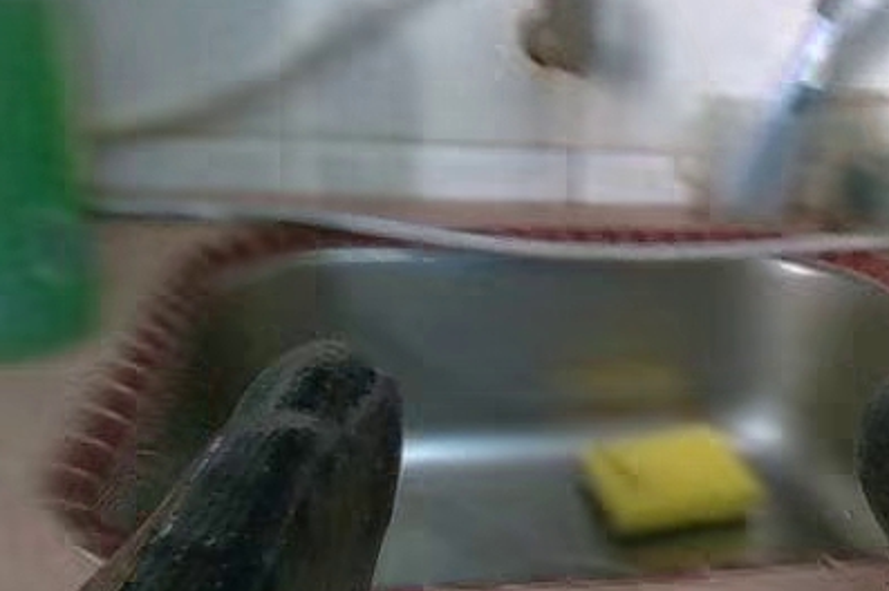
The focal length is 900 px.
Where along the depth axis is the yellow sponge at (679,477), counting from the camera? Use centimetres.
55.5 cm from the camera.
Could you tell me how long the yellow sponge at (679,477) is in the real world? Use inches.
Looks like 4.0 in.
